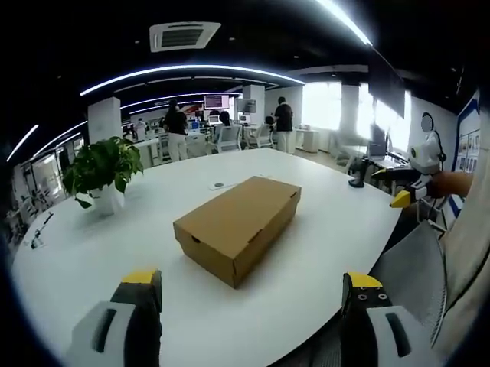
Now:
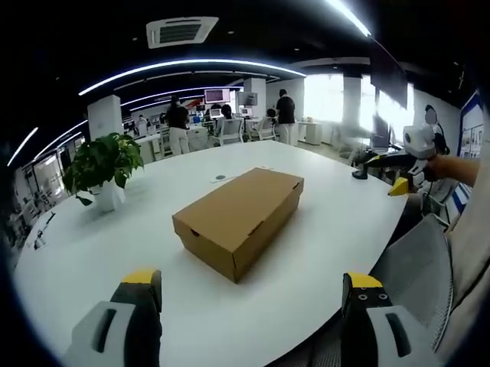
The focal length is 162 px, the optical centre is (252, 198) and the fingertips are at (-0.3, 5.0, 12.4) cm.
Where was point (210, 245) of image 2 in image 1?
[210, 252]
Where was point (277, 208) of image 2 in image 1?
[275, 216]
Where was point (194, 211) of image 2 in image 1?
[194, 218]
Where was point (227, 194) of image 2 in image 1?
[226, 202]
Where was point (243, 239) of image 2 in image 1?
[243, 246]
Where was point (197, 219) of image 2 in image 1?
[198, 226]
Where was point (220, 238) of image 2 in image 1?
[220, 245]
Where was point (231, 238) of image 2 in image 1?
[232, 245]
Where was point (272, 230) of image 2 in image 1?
[270, 237]
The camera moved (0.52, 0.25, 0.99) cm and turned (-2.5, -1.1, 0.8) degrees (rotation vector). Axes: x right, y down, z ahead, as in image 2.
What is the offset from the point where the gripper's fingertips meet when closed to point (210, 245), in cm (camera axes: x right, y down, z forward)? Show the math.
In image 1: (210, 252)
Lens distortion: small
Without the rotation = (210, 252) rotated by (2.5, 1.1, -0.8) degrees = (215, 245)
Shift in x = 215 - 210 = 5 px, too small to triangulate
Estimated depth ≈ 23.8 cm
Right of the camera ≈ -6.6 cm
Down from the camera ≈ 7.3 cm
Offset = (right, down, depth) - fingertips = (-6.6, 7.3, 23.8) - (-0.3, 5.0, 12.4) = (-6.3, 2.3, 11.4) cm
Between the fingers? no
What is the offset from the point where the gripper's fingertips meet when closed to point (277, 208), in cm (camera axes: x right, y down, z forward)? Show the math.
In image 1: (275, 216)
Lens distortion: small
Without the rotation = (275, 216) rotated by (2.5, 1.1, -0.8) degrees = (278, 209)
Shift in x = 278 - 277 = 1 px, too small to triangulate
Estimated depth ≈ 30.5 cm
Right of the camera = (x - centre x) × depth / focal length = (277 - 252) × 30.5 / 162 = 4.7 cm
Down from the camera = (y - centre y) × depth / focal length = (208 - 198) × 30.5 / 162 = 1.9 cm
Offset = (right, down, depth) - fingertips = (4.7, 1.9, 30.5) - (-0.3, 5.0, 12.4) = (5.0, -3.1, 18.1) cm
Between the fingers? no
